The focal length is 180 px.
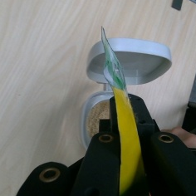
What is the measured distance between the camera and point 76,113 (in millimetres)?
298

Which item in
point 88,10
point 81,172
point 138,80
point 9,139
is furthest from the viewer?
point 88,10

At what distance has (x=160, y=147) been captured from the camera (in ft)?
0.214

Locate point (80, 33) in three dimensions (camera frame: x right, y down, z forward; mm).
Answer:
(-30, -114, 321)

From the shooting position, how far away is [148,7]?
355 mm

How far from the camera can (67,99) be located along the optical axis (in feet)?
0.980

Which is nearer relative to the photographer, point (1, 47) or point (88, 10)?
point (1, 47)

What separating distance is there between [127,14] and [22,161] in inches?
12.35

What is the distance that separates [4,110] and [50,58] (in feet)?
0.352

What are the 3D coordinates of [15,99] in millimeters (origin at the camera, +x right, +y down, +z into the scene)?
(-127, 2, 286)

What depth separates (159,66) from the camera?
17.5 cm

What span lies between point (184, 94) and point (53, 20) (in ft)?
0.908

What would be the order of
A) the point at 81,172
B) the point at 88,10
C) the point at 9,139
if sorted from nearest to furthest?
the point at 81,172 < the point at 9,139 < the point at 88,10

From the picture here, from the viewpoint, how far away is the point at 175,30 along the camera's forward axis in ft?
1.172

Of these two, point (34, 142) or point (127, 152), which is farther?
point (34, 142)

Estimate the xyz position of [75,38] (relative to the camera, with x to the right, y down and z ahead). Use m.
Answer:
(-0.039, -0.104, 0.318)

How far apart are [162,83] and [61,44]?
0.196 metres

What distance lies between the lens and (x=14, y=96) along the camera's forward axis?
0.287 m

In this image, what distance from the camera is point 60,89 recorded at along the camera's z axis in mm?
300

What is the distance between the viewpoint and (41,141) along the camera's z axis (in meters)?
0.282

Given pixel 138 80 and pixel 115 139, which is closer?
pixel 115 139

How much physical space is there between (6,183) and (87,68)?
21.4 cm

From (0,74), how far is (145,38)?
25.9 cm
